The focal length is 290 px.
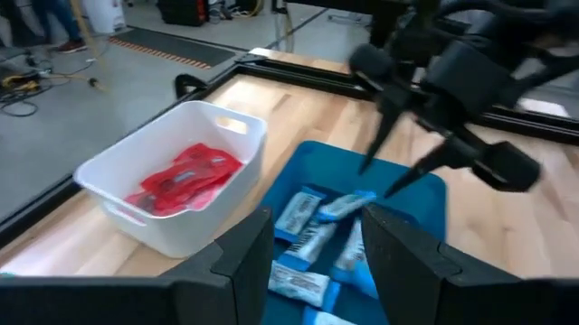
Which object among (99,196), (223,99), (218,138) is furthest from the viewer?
(223,99)

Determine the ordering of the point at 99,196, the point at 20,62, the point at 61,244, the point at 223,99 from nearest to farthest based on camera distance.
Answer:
the point at 99,196 → the point at 61,244 → the point at 223,99 → the point at 20,62

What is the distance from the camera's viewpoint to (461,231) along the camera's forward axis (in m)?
0.370

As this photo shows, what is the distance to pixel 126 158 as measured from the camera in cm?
35.4

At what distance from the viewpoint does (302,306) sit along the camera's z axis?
0.945 feet

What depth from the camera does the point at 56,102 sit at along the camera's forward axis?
87.05 inches

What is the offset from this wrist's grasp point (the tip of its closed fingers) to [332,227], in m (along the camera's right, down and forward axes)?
(0.038, 0.055, 0.236)

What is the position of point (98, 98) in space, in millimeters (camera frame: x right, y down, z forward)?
(-1518, -521, 2275)

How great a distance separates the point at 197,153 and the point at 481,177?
359 millimetres

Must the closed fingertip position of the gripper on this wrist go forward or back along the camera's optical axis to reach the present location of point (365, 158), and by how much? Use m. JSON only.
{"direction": "forward", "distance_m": 0.175}

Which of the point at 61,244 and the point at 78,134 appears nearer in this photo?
the point at 61,244

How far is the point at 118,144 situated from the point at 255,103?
30.3 cm

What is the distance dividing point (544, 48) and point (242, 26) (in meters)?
4.101

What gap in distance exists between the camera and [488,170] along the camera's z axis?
0.792 feet

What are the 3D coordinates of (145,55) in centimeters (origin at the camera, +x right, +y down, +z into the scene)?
(-150.0, -112.4, 297.4)

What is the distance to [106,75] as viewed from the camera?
8.513ft

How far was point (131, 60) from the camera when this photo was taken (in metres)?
2.861

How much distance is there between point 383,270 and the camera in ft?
0.284

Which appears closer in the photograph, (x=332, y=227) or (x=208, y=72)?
(x=332, y=227)

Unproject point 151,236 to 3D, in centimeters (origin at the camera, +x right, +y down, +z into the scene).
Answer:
(-14.5, 7.4, 30.1)

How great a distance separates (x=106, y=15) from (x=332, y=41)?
263.3cm

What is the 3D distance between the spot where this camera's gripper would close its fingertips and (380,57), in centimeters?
20.1

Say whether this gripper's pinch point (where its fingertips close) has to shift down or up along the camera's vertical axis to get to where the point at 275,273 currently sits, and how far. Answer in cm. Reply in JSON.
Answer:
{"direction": "down", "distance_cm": 9.0}

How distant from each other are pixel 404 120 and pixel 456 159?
1.136ft

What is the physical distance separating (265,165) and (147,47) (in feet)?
10.989

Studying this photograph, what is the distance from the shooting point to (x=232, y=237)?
0.253ft
